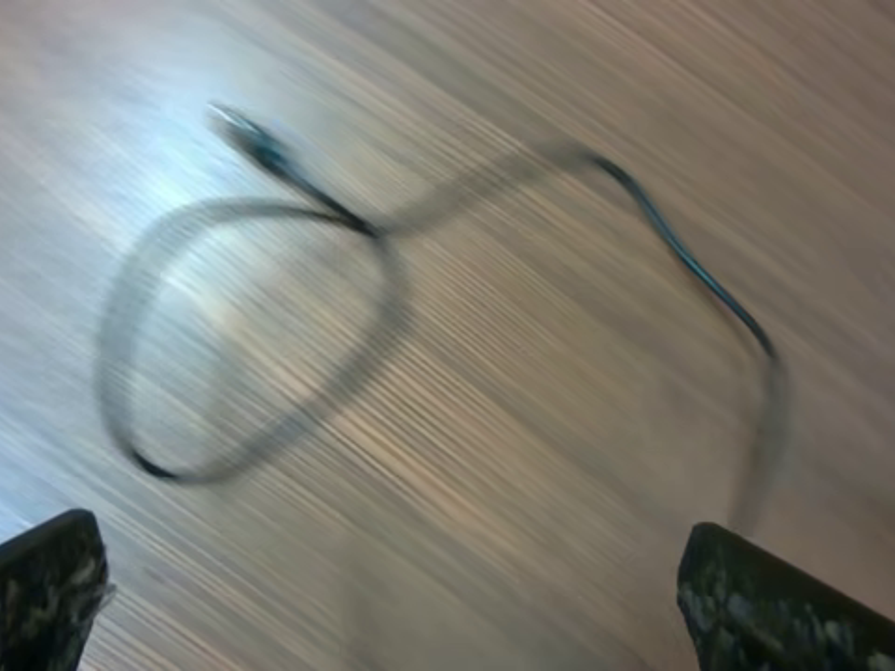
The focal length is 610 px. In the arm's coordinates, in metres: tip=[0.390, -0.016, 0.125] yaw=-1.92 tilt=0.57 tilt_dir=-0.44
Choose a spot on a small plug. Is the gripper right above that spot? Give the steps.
Small plug: at (247, 136)
Spot straight below the gripper: (376, 464)
Offset right in the image: about -0.054 m
Offset up in the image: about 0.128 m
Image right, in the arm's axes = (cos(yaw), sin(yaw)) = (cos(-1.92), sin(-1.92)) = (-0.342, -0.940)
Image up, in the arm's axes = (-sin(yaw), cos(yaw)) = (0.940, -0.342)
Move = offset right * image right + offset up * image up = -0.054 * (-0.342, -0.940) + 0.128 * (0.940, -0.342) = (0.139, 0.007) m
Target = tip + move = (0.390, -0.016) + (0.139, 0.007) = (0.529, -0.009) m
Distance to move = sqrt(0.139^2 + 0.007^2) = 0.139 m
Lined up (within 0.02 m)? 0.139 >= 0.02, so no
